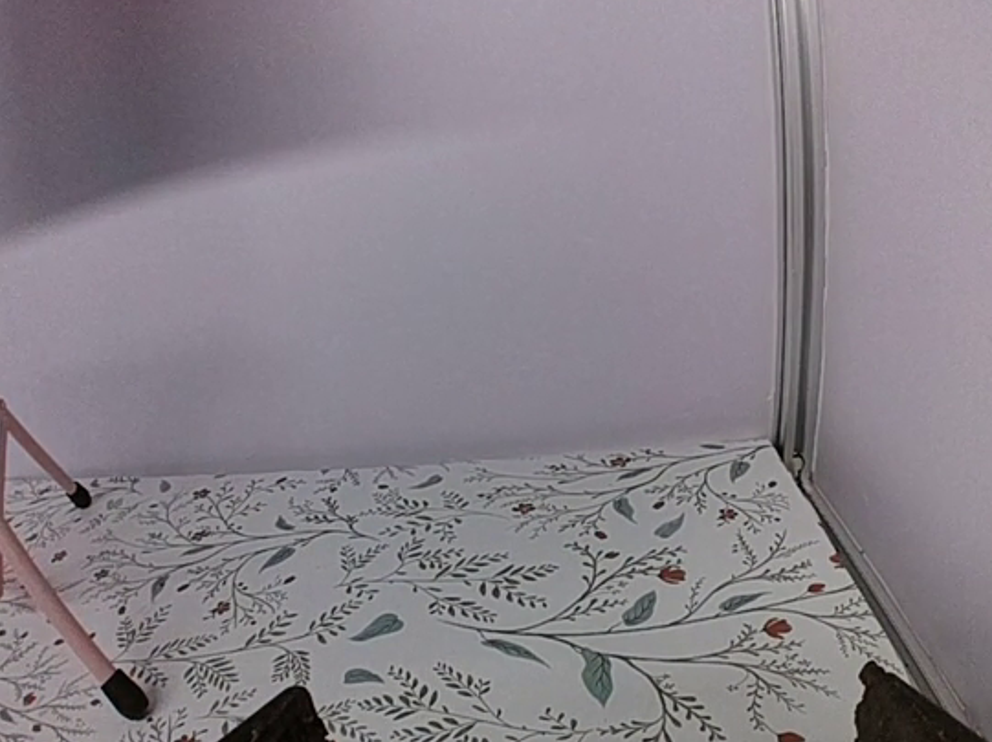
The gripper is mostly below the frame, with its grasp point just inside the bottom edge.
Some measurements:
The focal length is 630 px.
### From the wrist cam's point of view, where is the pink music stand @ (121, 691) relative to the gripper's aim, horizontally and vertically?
Left by 244 millimetres, down by 155 millimetres.

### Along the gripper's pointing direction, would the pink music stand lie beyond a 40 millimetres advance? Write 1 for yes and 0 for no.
1

